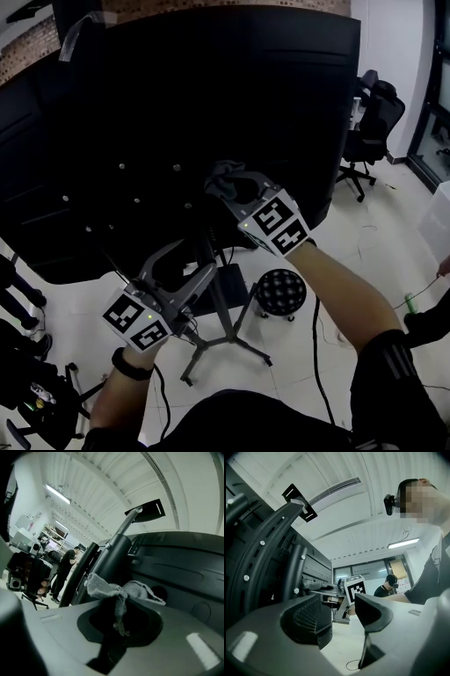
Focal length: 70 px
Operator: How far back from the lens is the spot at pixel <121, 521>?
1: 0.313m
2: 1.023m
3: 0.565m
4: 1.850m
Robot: 4
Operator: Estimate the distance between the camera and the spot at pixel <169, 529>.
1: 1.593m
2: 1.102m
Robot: 2
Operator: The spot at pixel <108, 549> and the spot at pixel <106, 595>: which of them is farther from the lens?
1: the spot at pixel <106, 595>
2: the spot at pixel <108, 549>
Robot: 2
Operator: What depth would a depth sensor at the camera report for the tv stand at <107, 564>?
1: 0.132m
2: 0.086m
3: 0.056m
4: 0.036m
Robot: 1
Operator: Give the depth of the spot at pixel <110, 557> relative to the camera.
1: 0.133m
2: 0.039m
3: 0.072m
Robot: 1
